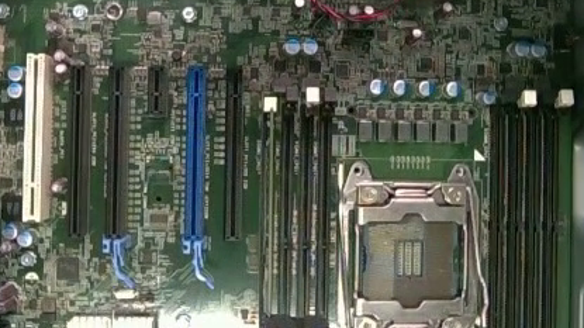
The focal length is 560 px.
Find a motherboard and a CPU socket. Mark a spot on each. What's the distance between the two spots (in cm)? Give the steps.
Motherboard: at (211, 162), depth ≈ 30.0 cm
CPU socket: at (413, 282), depth ≈ 30.0 cm
Difference in the image plane ≈ 12.7 cm
Depth difference = 30.0 - 30.0 = 0.0 cm
Straight-line distance = √(difference in the image plane² + depth difference²) = √(12.7² + 0.0²) = 12.7 cm
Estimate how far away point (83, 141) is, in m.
0.292
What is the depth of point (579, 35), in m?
0.296
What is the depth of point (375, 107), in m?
0.303
